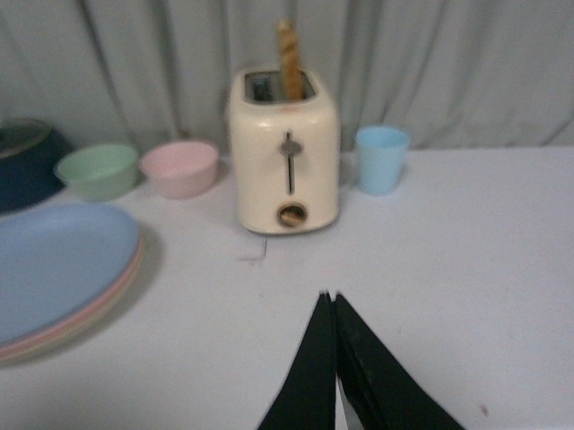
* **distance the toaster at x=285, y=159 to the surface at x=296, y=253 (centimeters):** 11.7
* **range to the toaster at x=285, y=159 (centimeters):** 40.1
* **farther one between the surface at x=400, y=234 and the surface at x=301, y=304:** surface at x=400, y=234
